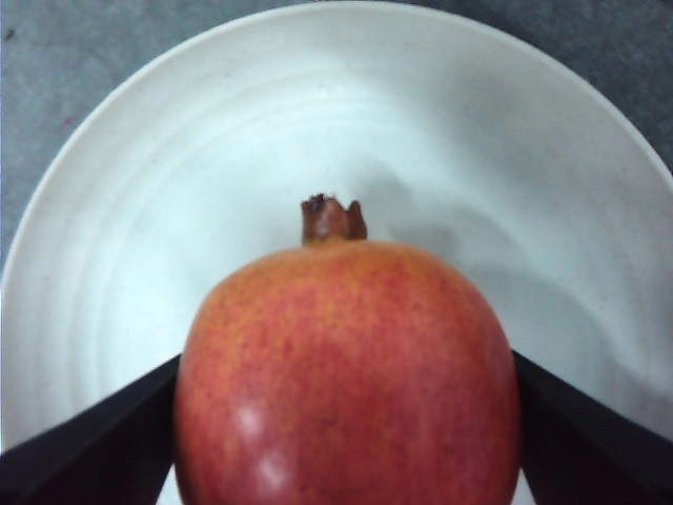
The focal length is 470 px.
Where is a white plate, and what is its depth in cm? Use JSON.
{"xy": [480, 155], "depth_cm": 14.5}
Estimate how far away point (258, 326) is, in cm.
8.5
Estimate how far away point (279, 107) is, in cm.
14.8
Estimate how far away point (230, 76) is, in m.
0.14
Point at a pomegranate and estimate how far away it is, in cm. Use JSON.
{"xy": [347, 376], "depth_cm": 7.9}
